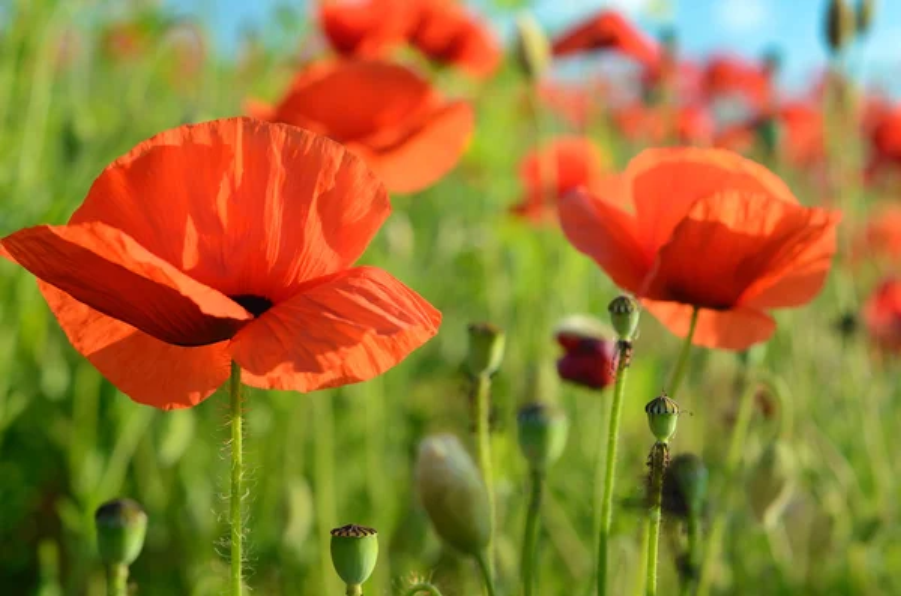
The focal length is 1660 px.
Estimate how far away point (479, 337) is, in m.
0.338
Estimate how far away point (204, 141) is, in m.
0.291
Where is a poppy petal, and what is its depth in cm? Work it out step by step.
Position in the image: (242, 203)
Edges: (89, 194), (386, 215)
Apparent size = sqrt((386 - 89)**2 + (215 - 194)**2) = 298 px
Actual size ~ 5.3 cm
Distance from the camera = focal length * actual size / apparent size = 1660 * 5.3 / 298 = 29.5 cm
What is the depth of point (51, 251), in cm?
27.4
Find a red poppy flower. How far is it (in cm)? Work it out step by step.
Position in the image: (708, 243)
Edges: (560, 204), (828, 270)
Apparent size = sqrt((828 - 560)**2 + (270 - 204)**2) = 276 px
Actual size ~ 5.6 cm
Distance from the camera = focal length * actual size / apparent size = 1660 * 5.6 / 276 = 33.7 cm
